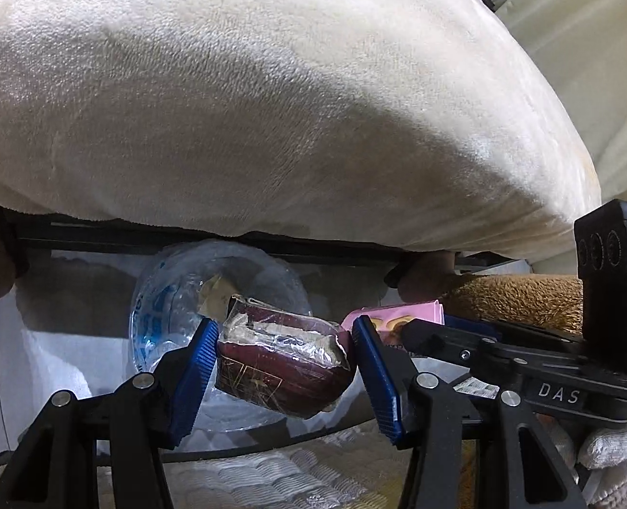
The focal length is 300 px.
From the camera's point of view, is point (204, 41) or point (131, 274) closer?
point (204, 41)

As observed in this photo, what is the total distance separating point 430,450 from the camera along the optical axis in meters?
0.053

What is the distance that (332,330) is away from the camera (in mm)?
112

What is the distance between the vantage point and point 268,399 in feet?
0.358

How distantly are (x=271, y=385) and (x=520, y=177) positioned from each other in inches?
8.57

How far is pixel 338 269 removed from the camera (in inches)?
24.16

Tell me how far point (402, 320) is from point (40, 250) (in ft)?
1.725

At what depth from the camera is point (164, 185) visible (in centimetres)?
13.0

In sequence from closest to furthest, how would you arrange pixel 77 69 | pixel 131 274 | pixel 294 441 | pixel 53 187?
pixel 77 69 < pixel 53 187 < pixel 131 274 < pixel 294 441

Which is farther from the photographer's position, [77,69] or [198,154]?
[198,154]

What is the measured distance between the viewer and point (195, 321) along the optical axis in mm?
433

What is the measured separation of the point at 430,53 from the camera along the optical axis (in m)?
0.111

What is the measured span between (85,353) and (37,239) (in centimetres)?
20.0

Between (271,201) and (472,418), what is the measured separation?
5.59 inches

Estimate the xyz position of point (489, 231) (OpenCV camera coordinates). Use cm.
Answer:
(18.1, -2.2, 26.5)

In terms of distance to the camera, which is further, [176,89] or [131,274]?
[131,274]

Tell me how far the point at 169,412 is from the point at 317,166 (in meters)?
0.117

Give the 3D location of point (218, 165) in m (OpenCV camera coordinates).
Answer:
(-0.042, -0.040, 0.123)

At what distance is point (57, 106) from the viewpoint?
0.213ft

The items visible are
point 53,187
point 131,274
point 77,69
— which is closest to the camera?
point 77,69

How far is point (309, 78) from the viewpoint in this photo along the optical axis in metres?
0.090

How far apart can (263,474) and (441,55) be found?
0.437 meters

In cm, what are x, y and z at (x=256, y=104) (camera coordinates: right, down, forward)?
(-1.9, -5.3, 9.5)
